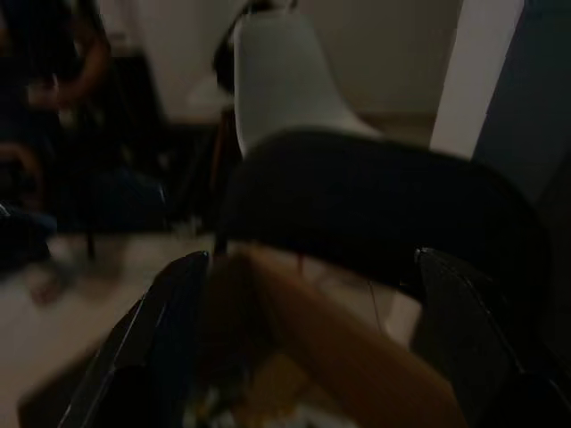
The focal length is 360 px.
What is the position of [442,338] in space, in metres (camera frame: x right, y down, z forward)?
(0.037, 0.031, 0.086)

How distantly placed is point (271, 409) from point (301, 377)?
5.3 cm

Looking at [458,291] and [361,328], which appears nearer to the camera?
[458,291]

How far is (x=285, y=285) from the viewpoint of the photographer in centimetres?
41.8

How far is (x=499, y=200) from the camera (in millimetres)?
347

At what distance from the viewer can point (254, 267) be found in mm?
457

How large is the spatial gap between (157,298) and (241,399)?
1.400ft

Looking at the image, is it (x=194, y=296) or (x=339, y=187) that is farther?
(x=339, y=187)

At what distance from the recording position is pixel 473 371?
0.250 feet

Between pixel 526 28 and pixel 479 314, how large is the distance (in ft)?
1.35

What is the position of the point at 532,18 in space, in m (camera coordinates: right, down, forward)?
(0.247, -0.190, 0.364)

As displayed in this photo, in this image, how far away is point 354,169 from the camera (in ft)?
1.34

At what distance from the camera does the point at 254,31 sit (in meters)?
0.94

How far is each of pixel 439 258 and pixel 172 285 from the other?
0.234ft

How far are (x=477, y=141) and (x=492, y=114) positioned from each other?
0.03m

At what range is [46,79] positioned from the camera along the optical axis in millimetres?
1058

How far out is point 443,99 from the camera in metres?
0.54

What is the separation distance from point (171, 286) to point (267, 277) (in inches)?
14.40

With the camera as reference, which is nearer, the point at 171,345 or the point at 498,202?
the point at 171,345

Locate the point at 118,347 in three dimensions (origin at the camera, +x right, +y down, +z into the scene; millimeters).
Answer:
(-31, 26, 68)

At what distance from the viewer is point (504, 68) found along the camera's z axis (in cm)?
39.2
